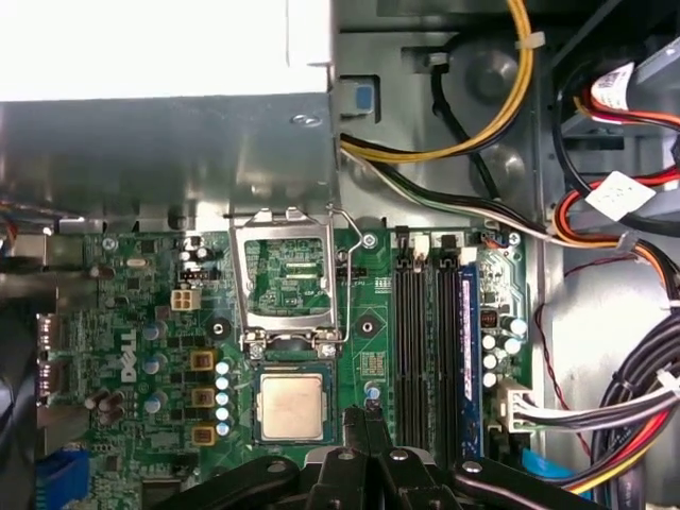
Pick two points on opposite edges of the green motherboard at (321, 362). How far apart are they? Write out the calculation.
True span ≈ 23.5 cm
Endpoints: (69, 373), (530, 354)
Span in the image = √((530 − 69)² + (373 − 354)²) = 461 px
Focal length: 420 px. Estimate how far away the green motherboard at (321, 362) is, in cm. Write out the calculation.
Distance from the camera = focal length × true span / span in the image = 420 × 23.5 / 461 = 21.4 cm
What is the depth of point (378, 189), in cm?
22.4
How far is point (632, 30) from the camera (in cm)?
16.0
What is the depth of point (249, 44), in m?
0.073
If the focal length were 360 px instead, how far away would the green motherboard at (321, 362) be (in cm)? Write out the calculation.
Distance from the camera = focal length × true span / span in the image = 360 × 23.5 / 461 = 18.4 cm
